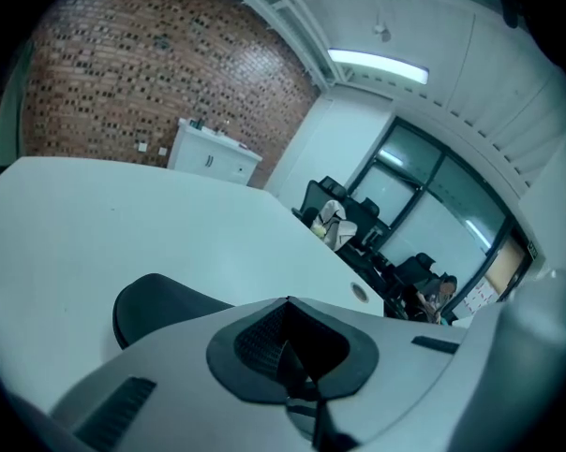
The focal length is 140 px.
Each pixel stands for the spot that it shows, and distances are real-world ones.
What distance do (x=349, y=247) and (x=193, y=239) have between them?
1.708m

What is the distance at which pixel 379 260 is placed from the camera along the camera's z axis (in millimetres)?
1868

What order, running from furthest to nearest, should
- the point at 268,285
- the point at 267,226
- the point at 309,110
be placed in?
the point at 309,110 → the point at 267,226 → the point at 268,285

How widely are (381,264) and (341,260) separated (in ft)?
6.426

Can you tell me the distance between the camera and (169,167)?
1.315m

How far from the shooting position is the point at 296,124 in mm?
2283

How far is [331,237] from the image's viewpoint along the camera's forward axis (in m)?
1.214

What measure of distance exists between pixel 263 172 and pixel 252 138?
2.322 ft

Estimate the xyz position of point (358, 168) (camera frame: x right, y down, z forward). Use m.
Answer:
(1.126, -0.861, 1.901)

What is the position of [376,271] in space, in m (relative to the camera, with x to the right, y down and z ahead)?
(1.178, 0.580, 1.559)

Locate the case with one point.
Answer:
(157, 307)

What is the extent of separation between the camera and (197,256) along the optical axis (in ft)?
0.594

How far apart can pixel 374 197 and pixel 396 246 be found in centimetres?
82.6

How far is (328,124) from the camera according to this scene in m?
2.027

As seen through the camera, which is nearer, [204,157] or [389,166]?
[204,157]

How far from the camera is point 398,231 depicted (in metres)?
1.765

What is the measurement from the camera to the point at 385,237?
1835mm

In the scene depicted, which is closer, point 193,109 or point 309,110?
point 193,109
